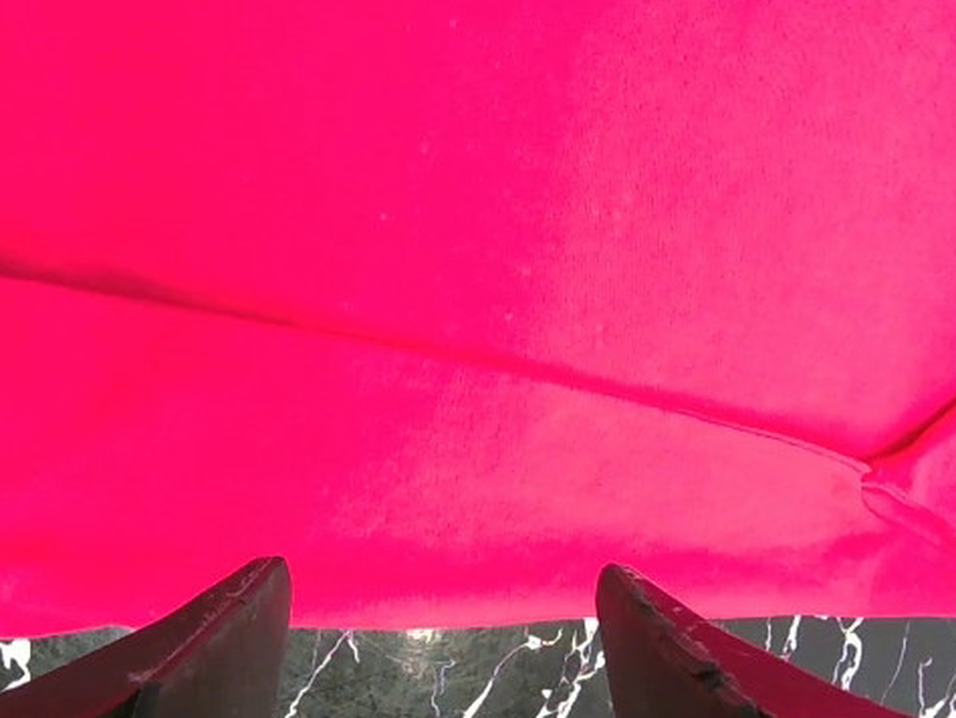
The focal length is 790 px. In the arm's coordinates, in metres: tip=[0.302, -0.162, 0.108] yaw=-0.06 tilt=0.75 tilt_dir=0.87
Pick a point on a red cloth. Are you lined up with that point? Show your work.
Red cloth: at (446, 299)
Spot straight below the gripper: (289, 464)
Offset right in the picture ≈ 0.051 m
Offset up in the picture ≈ 0.045 m
Picture right, in the arm's axes = (cos(yaw), sin(yaw)) = (cos(-0.06), sin(-0.06)) = (0.998, -0.060)
Picture up, in the arm's axes = (-sin(yaw), cos(yaw)) = (0.060, 0.998)
Move = offset right · picture right + offset up · picture up = 0.051 · (0.998, -0.060) + 0.045 · (0.060, 0.998) = (0.054, 0.042) m
Target = tip + move = (0.302, -0.162) + (0.054, 0.042) = (0.356, -0.120) m
Distance to move = √(0.054² + 0.042²) = 0.068 m
Lined up (within 0.02 m)? 0.068 ≥ 0.02, so no
